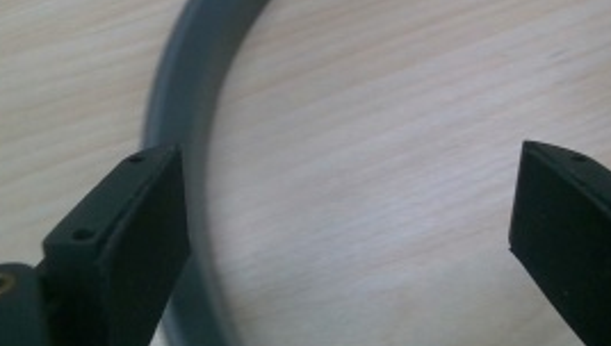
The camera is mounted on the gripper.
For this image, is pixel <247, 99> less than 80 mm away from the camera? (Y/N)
N.
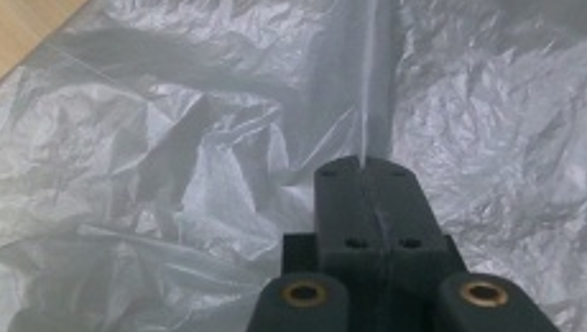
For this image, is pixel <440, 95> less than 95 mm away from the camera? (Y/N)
N.
